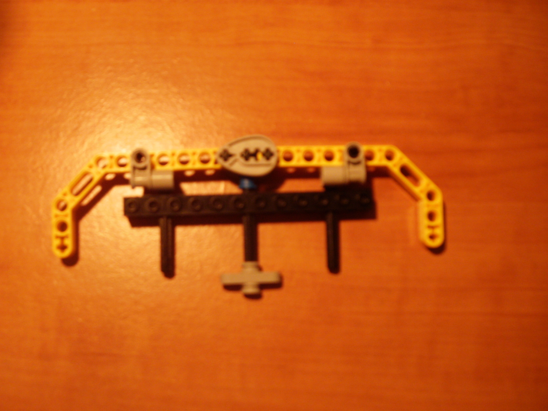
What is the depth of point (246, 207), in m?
0.225
